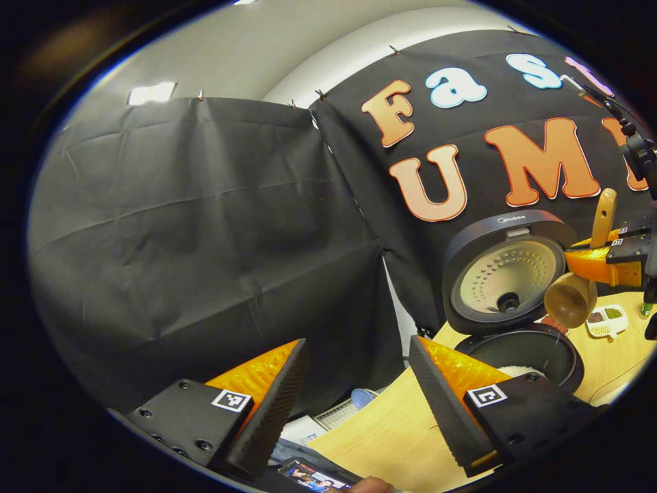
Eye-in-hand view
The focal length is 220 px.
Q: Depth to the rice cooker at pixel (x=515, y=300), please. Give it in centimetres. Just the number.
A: 26.3
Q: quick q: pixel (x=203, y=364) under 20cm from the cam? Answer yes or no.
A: no
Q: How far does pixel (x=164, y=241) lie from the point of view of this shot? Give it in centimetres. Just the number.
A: 47.4
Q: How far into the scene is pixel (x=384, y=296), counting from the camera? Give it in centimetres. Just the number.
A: 118.8
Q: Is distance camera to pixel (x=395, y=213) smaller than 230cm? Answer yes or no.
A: yes
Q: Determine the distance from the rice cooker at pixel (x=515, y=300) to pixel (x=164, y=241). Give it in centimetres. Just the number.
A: 80.6
